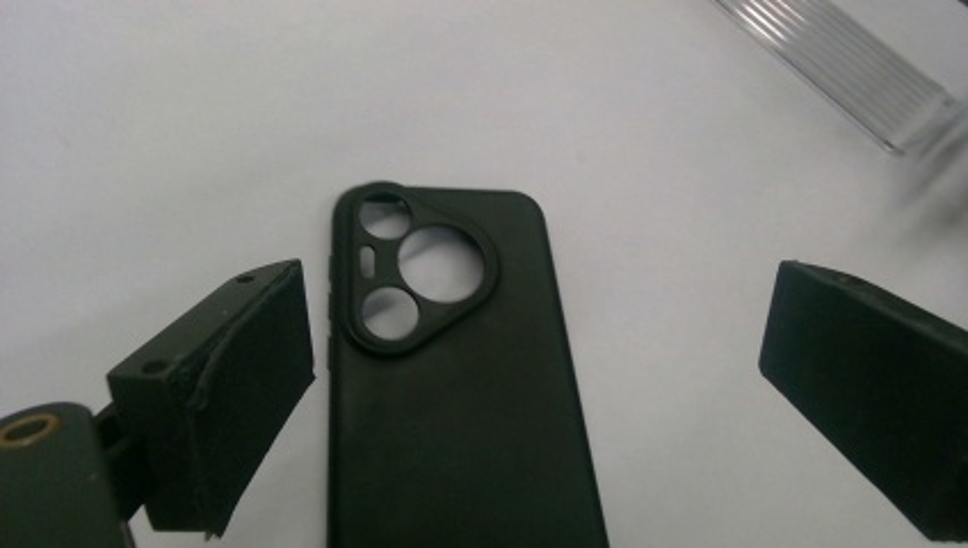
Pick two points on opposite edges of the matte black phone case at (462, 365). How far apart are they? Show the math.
True span ≈ 7.5 cm
Edges: (332, 365), (571, 365)
Span in the image = 571 − 332 = 239 px
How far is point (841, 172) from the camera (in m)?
0.256
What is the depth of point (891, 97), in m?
0.297
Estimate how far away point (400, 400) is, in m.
0.144
